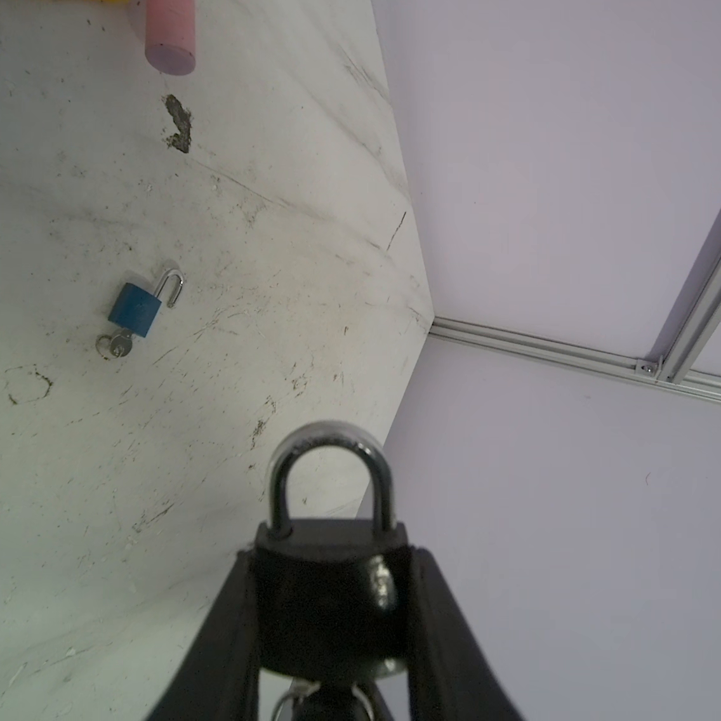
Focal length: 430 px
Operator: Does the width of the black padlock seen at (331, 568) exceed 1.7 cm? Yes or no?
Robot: yes
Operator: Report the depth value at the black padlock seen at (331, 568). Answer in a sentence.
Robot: The black padlock seen at (331, 568) sits about 8.4 cm away.
